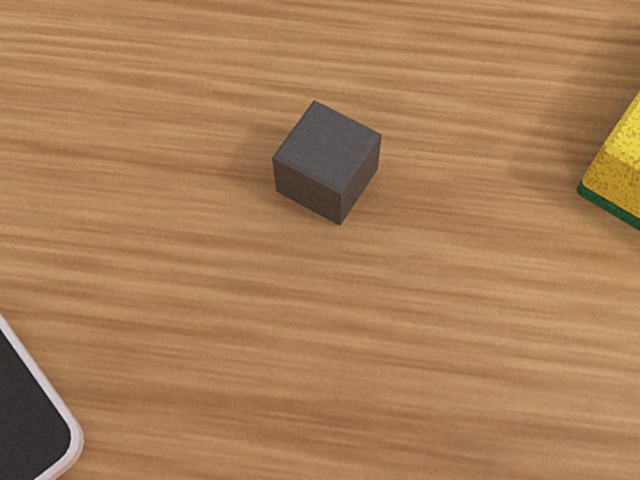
1. Guess how far the block at column 326, row 162 is from the lens.
About 0.263 meters
2. Estimate the camera's range to pixel column 5, row 363.
About 0.255 meters
3. Distance of pixel column 303, row 160 from the lens?
About 0.263 meters
4. Tell me how far it is between pixel column 5, row 363 and the block at column 326, row 162.
About 0.124 meters
